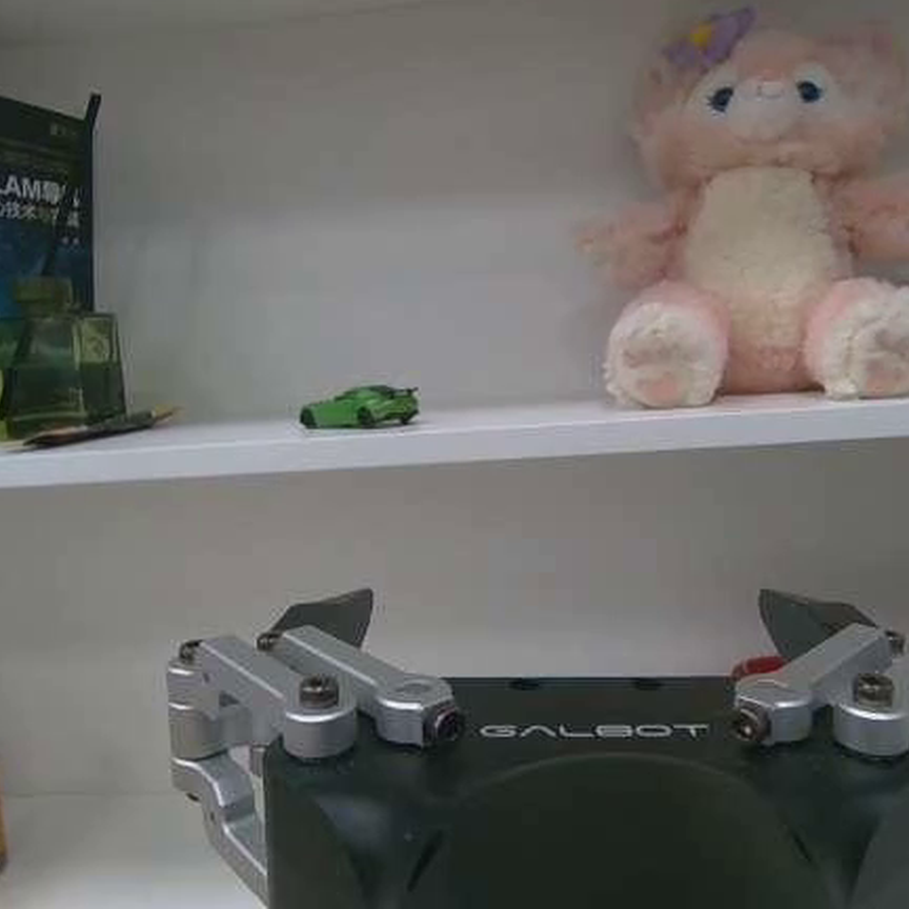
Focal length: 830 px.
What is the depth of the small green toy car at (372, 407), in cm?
54.4
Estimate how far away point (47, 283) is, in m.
0.595
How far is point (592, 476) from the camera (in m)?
0.692
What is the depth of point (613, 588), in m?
0.701
